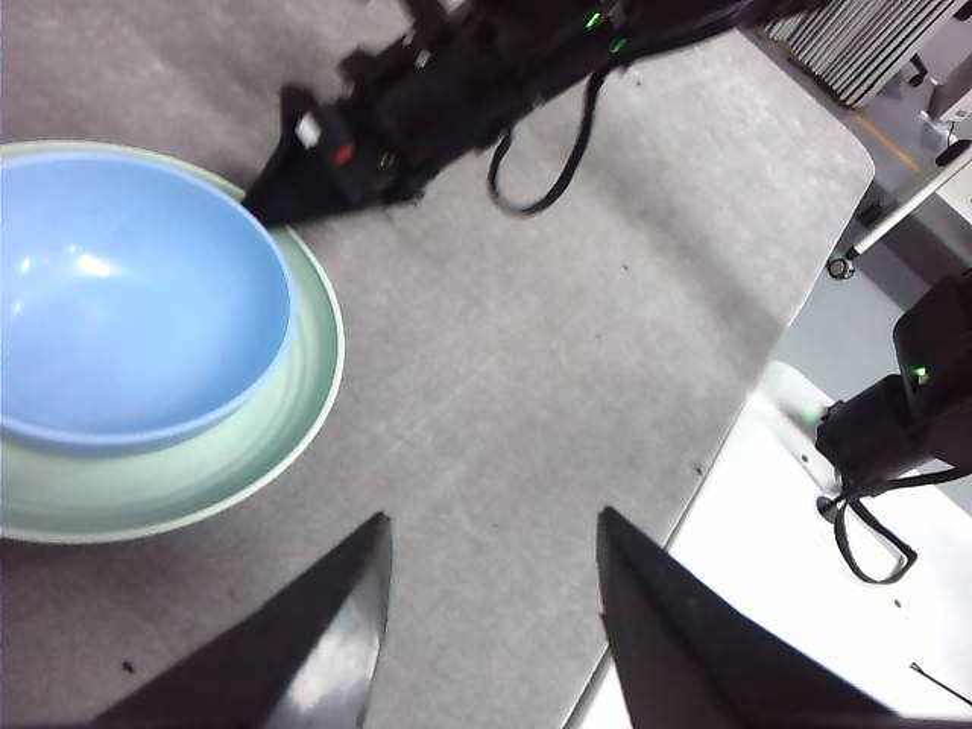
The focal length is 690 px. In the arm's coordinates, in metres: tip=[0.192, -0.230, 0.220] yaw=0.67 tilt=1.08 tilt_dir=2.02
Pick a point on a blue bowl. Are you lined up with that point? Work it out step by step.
Blue bowl: pixel (149, 295)
Where the gripper would land if it went straight down: below the image
Gap right in the image ~ -0.104 m
Gap up in the image ~ 0.162 m
Image right, in the arm's axes = (cos(yaw), sin(yaw)) = (cos(0.67), sin(0.67)) = (0.784, 0.621)
Image up, in the arm's axes = (-sin(yaw), cos(yaw)) = (-0.621, 0.784)
Move = gap right * image right + gap up * image up = -0.104 * (0.784, 0.621) + 0.162 * (-0.621, 0.784) = (-0.182, 0.062) m
New position = tip + move = (0.192, -0.230) + (-0.182, 0.062) = (0.010, -0.168) m
Distance to move = sqrt((-0.182)**2 + 0.062**2) = 0.192 m
Lined up (within 0.02 m)? 0.192 >= 0.02, so no
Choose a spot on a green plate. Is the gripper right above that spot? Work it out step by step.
Green plate: pixel (66, 500)
Where the gripper would land if it went straight down: below the image
Gap right in the image ~ -0.103 m
Gap up in the image ~ 0.063 m
Image right, in the arm's axes = (cos(yaw), sin(yaw)) = (cos(0.67), sin(0.67)) = (0.784, 0.621)
Image up, in the arm's axes = (-sin(yaw), cos(yaw)) = (-0.621, 0.784)
Move = gap right * image right + gap up * image up = -0.103 * (0.784, 0.621) + 0.063 * (-0.621, 0.784) = (-0.120, -0.015) m
New position = tip + move = (0.192, -0.230) + (-0.120, -0.015) = (0.072, -0.245) m
Distance to move = sqrt((-0.120)**2 + (-0.015)**2) = 0.121 m
Lined up (within 0.02 m)? 0.121 >= 0.02, so no
